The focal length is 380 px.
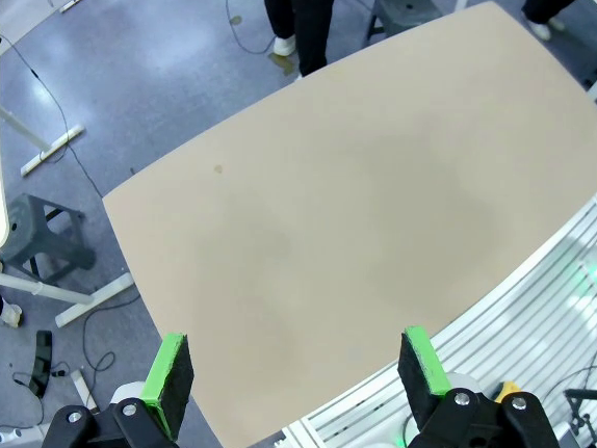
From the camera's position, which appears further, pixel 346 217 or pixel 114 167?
pixel 114 167

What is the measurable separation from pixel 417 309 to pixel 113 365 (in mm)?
1461

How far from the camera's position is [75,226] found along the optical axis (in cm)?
167.2

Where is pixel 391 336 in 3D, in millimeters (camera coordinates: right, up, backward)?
(165, -198, -635)

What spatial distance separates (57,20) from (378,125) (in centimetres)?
299.1

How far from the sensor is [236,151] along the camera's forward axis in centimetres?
77.2

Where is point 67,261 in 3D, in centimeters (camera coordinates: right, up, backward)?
(-106.9, -16.5, -151.3)

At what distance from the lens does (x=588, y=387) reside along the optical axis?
0.676 m

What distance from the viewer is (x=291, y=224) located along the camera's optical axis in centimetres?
71.3

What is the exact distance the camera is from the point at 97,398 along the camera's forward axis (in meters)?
1.463

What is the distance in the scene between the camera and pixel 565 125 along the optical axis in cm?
74.3

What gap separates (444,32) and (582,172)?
0.493 metres

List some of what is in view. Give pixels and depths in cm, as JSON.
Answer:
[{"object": "bare tan table", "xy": [358, 188], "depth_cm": 72.6}]

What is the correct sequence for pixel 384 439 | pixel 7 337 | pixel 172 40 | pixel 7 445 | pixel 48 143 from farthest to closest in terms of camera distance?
pixel 172 40 → pixel 48 143 → pixel 7 337 → pixel 7 445 → pixel 384 439

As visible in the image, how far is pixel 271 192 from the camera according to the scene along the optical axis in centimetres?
73.6

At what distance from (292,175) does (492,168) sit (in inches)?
16.57

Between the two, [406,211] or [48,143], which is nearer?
[406,211]

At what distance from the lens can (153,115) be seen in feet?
6.203
